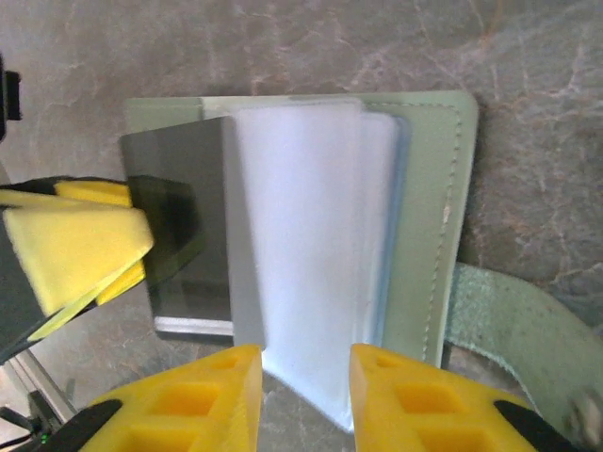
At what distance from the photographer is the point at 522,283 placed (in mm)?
86

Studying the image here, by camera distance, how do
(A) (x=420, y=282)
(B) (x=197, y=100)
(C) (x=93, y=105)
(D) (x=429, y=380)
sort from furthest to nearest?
(C) (x=93, y=105), (B) (x=197, y=100), (A) (x=420, y=282), (D) (x=429, y=380)

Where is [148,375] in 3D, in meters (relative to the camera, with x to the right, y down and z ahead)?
(-0.099, 0.096, 0.231)

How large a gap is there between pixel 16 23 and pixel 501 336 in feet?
1.297

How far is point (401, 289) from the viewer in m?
0.105

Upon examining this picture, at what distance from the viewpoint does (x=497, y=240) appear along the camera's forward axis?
0.088 metres

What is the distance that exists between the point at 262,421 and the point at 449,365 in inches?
3.80

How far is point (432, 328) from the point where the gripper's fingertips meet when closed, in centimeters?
3.6

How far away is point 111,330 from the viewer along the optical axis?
262 mm

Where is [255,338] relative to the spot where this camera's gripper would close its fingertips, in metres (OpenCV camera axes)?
(-0.018, 0.007, 0.041)

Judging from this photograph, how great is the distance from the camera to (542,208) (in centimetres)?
8.1

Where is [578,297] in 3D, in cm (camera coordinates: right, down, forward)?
(5.9, 1.6, 7.9)

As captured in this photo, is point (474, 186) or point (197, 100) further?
point (197, 100)

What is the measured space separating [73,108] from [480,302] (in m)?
0.269

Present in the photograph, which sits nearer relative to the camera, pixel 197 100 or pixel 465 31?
pixel 465 31

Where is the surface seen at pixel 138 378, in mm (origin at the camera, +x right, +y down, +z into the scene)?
(-111, 103, 243)

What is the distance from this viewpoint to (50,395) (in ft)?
1.389

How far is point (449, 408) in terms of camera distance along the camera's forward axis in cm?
6.8

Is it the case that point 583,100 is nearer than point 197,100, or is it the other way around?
point 583,100

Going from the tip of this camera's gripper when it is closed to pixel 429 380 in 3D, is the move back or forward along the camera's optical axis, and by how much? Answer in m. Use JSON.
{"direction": "back", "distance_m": 0.022}

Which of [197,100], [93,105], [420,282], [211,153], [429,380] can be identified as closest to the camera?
[429,380]

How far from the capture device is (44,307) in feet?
0.372

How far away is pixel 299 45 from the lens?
117 millimetres

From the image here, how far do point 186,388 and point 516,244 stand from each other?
0.078m

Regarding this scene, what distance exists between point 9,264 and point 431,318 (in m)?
0.126

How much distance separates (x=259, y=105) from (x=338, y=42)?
32 mm

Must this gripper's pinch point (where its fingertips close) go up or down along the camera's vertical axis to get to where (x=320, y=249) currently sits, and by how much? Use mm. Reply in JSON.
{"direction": "up", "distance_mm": 27}
